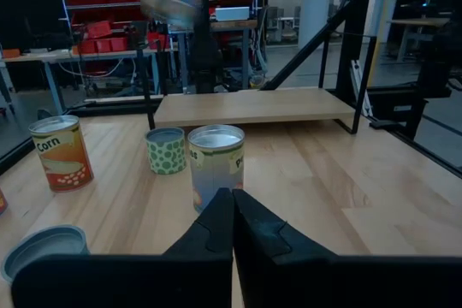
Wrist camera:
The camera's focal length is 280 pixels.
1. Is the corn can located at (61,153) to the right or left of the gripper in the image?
left
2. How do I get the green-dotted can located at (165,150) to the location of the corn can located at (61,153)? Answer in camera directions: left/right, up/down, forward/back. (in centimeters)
14.6 to the left, 0.6 down, 3.9 back
